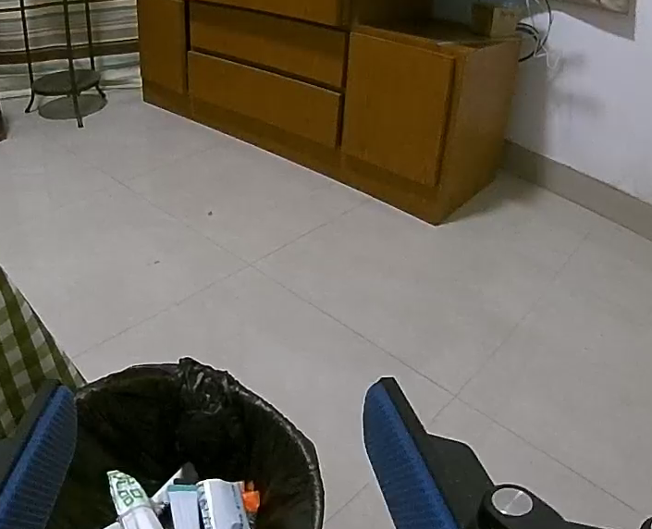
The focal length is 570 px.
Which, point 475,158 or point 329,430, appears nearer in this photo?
point 329,430

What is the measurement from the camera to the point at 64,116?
6.612 feet

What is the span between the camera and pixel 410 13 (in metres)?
1.593

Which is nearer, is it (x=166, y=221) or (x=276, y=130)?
(x=166, y=221)

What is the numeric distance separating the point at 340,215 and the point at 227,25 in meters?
0.722

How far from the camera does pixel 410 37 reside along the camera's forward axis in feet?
4.430

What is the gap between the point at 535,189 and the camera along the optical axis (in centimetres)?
183.0

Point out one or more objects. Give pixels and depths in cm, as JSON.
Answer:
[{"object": "bin", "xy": [296, 466], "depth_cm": 38.4}]

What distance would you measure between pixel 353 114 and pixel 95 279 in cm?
82.2

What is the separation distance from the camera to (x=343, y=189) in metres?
1.698

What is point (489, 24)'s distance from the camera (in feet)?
4.858

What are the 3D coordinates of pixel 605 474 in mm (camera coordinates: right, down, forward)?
(540, 388, 937)

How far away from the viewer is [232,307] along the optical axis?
1229mm

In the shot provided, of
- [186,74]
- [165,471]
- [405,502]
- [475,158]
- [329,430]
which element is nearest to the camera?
[405,502]

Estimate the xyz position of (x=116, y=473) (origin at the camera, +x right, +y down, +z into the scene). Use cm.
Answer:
(-16.2, 17.0, 41.5)

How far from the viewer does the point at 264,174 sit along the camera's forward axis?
172.4 cm

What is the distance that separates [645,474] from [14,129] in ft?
7.405

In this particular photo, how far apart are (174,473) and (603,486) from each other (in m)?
0.837
